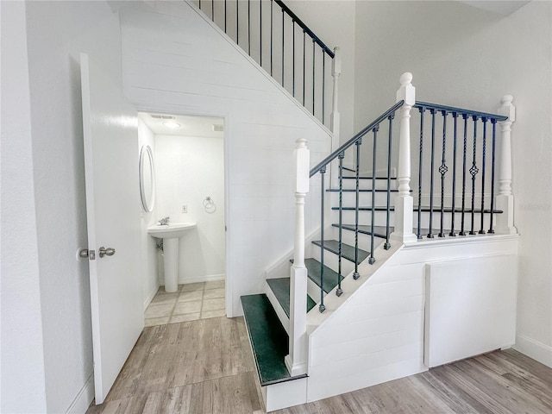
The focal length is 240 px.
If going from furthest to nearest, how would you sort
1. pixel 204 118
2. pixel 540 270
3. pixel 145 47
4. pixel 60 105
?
1. pixel 204 118
2. pixel 145 47
3. pixel 540 270
4. pixel 60 105

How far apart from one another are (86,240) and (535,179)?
10.3ft

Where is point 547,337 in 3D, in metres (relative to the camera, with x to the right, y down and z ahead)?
(1.96, 0.94, 1.71)

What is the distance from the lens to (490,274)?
70.1 inches

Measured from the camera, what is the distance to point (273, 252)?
98.9 inches

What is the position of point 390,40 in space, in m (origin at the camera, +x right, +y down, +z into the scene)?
(1.47, -2.13, 3.04)

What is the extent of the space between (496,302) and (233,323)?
2.19 m

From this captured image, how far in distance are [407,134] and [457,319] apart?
1.36m

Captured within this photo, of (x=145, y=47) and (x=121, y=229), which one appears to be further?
(x=145, y=47)

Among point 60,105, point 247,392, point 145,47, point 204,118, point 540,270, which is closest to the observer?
point 60,105

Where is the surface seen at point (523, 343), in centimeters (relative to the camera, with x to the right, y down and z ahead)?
(192, 106, 184)

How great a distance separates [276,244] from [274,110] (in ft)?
4.56

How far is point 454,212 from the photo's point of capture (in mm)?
1899

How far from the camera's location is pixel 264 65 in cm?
323

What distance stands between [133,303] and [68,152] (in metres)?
1.27

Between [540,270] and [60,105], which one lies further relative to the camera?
[540,270]

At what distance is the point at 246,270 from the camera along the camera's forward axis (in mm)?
2436

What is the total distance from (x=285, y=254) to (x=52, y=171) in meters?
1.95

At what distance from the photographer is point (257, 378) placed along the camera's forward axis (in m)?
1.60

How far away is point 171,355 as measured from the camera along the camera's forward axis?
185 cm

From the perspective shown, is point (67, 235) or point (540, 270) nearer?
point (67, 235)

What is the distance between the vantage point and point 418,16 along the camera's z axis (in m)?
2.65

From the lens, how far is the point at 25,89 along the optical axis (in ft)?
3.36
